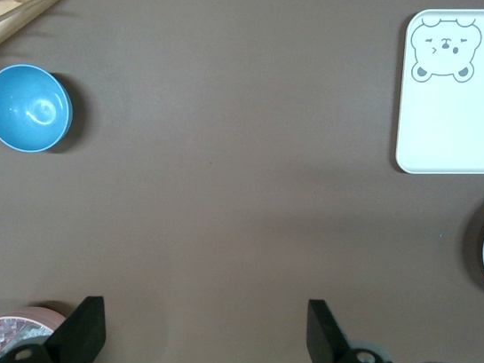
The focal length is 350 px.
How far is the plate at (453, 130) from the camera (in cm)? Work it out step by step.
Physical size ≈ 26.9 cm
Edge pixels: (452, 10), (452, 172)
Apparent size = 172 - 10 = 162 px
Depth = focal length × physical size / apparent size = 350 × 26.9 / 162 = 58.1 cm
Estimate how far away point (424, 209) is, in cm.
61.6
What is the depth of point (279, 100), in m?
0.583
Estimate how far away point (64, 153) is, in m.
0.598
